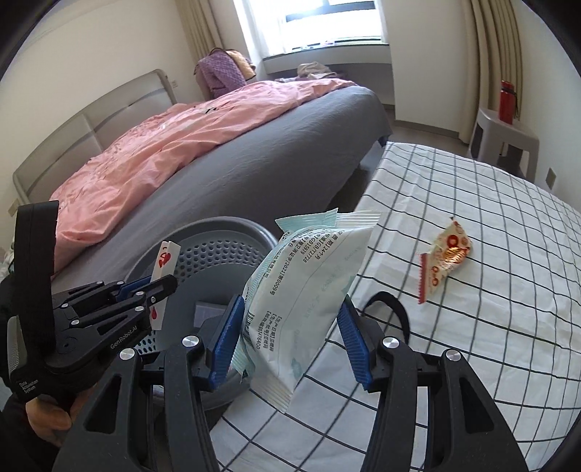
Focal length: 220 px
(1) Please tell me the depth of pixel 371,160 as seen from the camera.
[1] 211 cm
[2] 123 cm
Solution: [2]
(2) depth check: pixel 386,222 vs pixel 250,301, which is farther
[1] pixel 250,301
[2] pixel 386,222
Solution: [2]
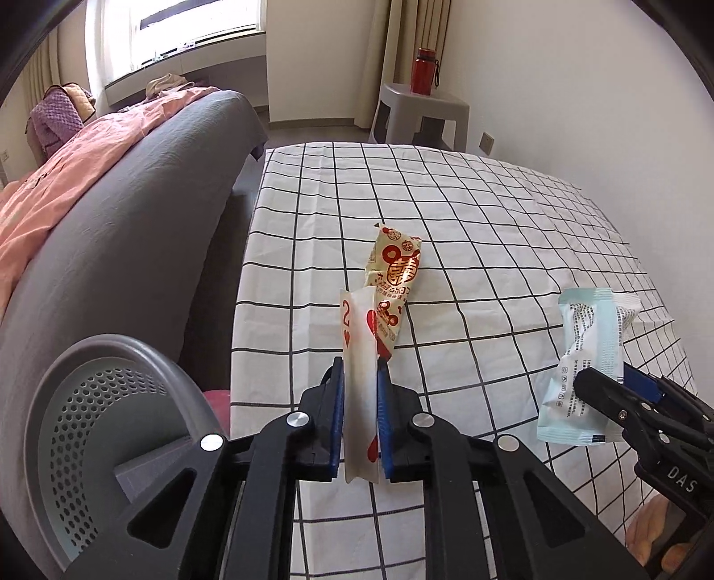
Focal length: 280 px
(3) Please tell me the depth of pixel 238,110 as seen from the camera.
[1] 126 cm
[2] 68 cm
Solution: [2]
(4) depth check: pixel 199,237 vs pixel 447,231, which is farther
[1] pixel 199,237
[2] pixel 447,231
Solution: [1]
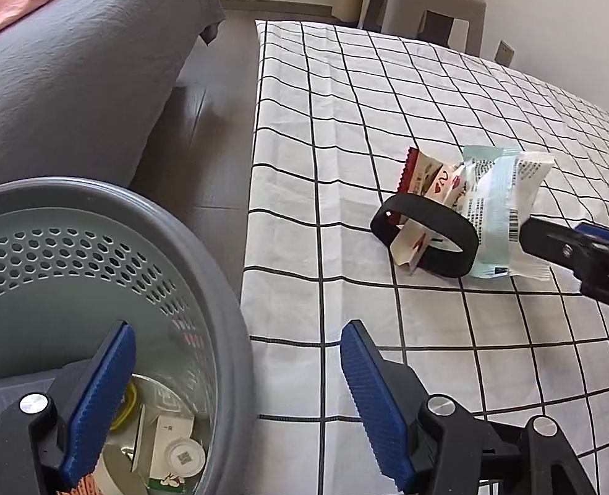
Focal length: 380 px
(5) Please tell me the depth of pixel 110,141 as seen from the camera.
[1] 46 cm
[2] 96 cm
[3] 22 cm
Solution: [1]
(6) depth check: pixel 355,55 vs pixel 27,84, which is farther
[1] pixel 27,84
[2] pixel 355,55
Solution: [2]
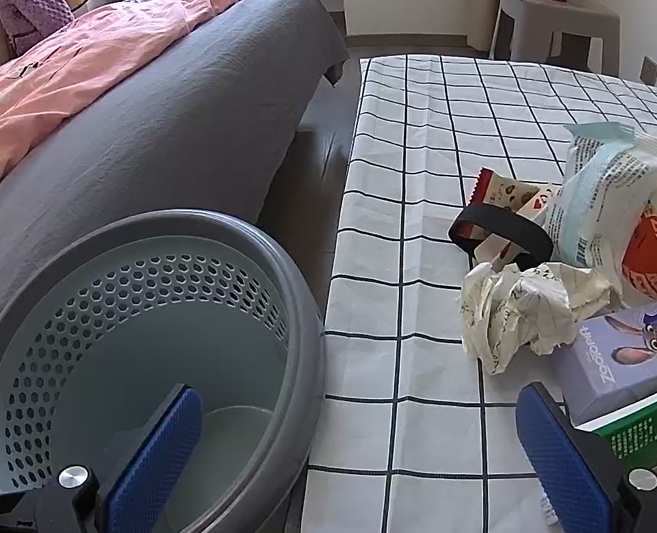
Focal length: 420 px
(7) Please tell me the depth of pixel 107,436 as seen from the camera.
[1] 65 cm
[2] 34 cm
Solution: [2]
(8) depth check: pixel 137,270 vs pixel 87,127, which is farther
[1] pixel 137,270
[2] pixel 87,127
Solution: [2]
